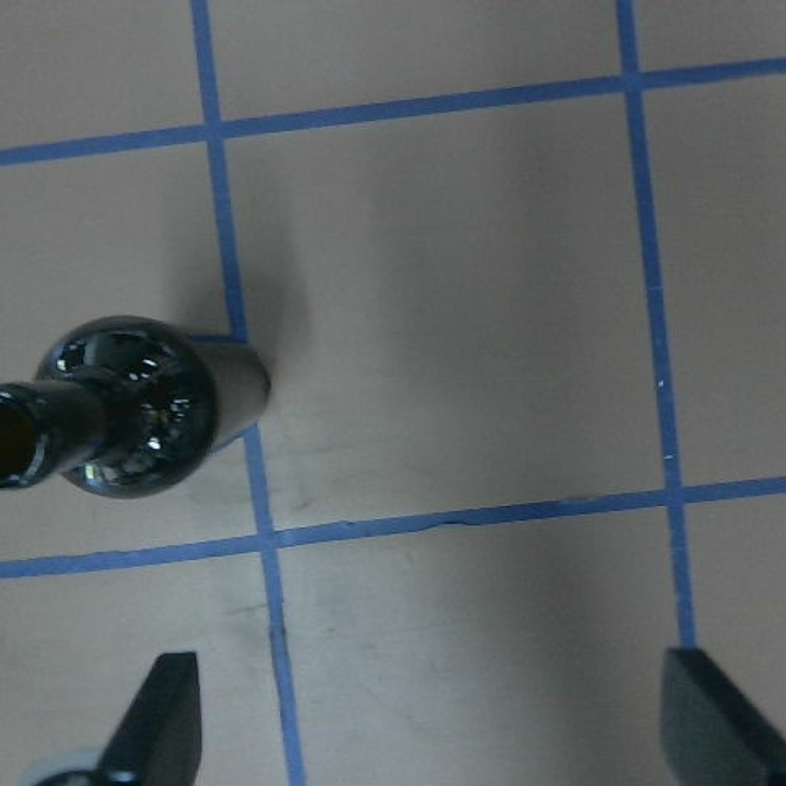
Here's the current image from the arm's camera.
fingertips to the bottle along approach axis (metres): 0.099
fingers-to-bottle vertical offset, gripper frame (metres; positive means up): 0.044
the bottle L/R of the gripper: left
